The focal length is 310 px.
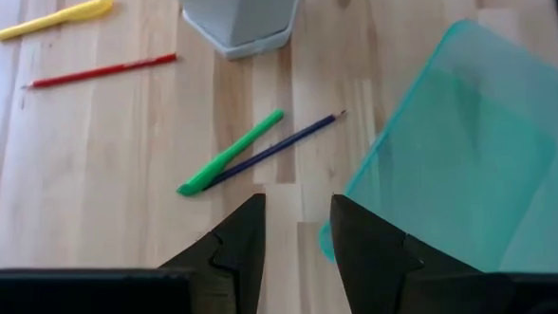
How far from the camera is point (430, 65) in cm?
34.8

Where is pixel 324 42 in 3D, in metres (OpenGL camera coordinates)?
(0.051, 0.132, -0.352)

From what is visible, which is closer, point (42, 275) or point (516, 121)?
point (42, 275)

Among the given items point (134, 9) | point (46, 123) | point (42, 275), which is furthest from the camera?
point (134, 9)

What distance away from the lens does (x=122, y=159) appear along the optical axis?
321 millimetres

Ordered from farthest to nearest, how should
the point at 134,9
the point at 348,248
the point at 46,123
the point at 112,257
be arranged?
the point at 134,9 → the point at 46,123 → the point at 112,257 → the point at 348,248

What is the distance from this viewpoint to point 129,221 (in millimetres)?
309

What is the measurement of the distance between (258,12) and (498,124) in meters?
0.282

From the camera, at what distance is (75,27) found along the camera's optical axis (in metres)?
0.350

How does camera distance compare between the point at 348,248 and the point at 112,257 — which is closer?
the point at 348,248

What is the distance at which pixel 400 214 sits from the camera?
31.6cm

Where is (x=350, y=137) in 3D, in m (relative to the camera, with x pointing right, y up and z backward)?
(0.076, 0.021, -0.331)

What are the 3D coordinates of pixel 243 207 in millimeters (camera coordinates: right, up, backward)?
(-11, -15, -93)

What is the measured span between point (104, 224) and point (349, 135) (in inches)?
10.62

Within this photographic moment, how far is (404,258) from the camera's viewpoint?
2.52 inches

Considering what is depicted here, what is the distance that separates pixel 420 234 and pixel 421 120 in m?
0.121

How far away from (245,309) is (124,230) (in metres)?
0.283

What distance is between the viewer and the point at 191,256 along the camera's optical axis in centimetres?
6.2

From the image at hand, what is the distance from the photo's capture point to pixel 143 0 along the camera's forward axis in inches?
14.11

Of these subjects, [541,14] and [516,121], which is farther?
[541,14]

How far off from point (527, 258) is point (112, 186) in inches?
16.89

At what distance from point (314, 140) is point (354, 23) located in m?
0.150

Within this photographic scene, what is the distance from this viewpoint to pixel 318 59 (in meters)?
0.348
